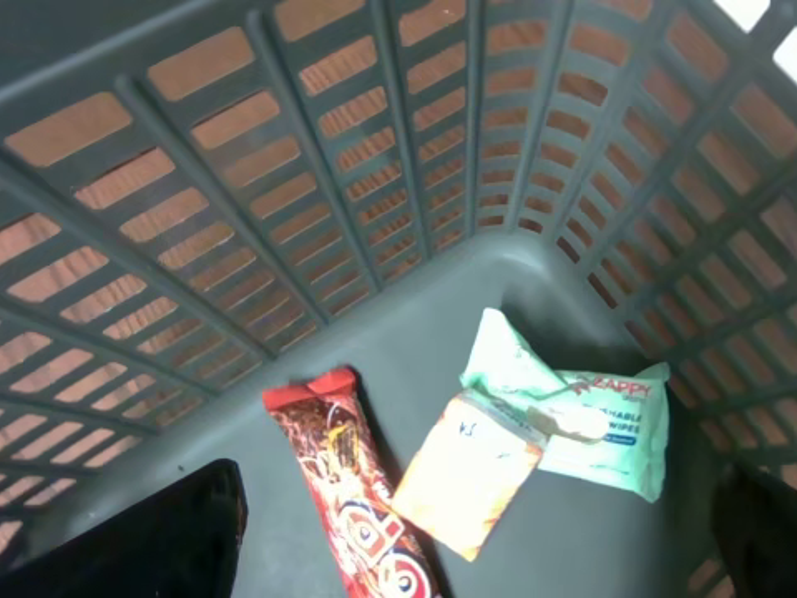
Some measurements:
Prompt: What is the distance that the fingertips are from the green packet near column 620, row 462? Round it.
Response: ~22cm.

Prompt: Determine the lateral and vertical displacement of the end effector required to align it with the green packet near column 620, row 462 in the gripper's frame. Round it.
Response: Right by 8cm, down by 14cm.

